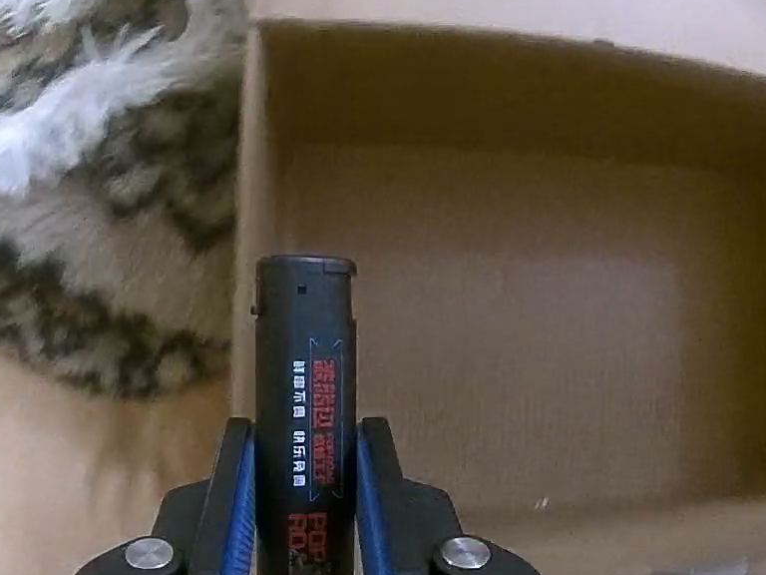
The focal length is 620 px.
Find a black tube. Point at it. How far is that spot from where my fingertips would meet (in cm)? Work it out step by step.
Where the fingertips would meet: pixel (305, 433), depth ≈ 13.1 cm
Black tube: pixel (302, 294), depth ≈ 11.3 cm
Forward = object depth - fingertip depth = 11.3 - 13.1 = -1.8 cm
Right of the fingertips ≈ 0.0 cm
Down from the fingertips ≈ -3.1 cm
Straight-line distance = √(forward² + right² + down²) = √((-1.8)² + 0.0² + (-3.1)²) = 3.6 cm
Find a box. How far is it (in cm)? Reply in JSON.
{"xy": [552, 79], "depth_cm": 21.6}
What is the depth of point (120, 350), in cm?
28.5
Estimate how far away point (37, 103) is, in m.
0.263
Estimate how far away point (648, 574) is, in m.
0.172
